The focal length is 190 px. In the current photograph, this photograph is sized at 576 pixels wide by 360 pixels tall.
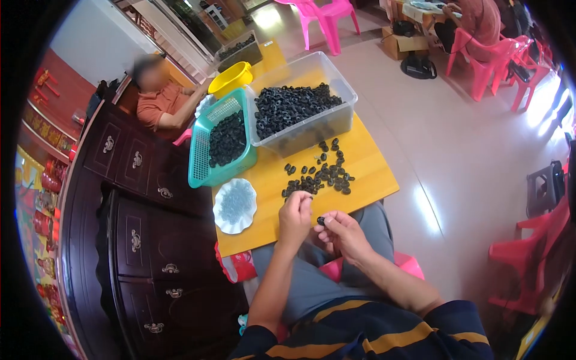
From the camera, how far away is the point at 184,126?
2.998ft

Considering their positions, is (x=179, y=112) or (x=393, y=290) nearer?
(x=393, y=290)

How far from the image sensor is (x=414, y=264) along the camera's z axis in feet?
1.161

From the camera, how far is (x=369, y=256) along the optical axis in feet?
1.064

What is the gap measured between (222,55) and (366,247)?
1300 mm

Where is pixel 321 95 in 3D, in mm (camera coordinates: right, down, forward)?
(73, -307, 613)

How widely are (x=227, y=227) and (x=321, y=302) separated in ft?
1.234

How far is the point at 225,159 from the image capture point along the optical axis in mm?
671

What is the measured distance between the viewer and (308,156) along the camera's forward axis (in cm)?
55.5

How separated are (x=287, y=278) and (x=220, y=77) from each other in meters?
0.919

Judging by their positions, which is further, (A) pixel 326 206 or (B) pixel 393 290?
(A) pixel 326 206

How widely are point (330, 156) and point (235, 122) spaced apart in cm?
43.8

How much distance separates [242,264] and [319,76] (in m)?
0.979

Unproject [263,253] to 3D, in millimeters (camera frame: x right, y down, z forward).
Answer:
(-123, 237, 570)

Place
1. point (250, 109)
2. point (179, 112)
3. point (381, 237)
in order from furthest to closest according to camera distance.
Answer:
point (179, 112)
point (250, 109)
point (381, 237)

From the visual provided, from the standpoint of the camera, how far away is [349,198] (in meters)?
0.473

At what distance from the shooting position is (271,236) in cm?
53.9

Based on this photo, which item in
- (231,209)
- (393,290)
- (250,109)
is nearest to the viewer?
(393,290)

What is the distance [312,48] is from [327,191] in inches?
67.04

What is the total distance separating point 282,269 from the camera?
1.263 feet

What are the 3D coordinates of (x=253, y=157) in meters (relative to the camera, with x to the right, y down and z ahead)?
(-0.158, -0.078, 0.606)

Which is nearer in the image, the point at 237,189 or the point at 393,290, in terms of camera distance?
the point at 393,290

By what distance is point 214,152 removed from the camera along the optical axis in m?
0.706
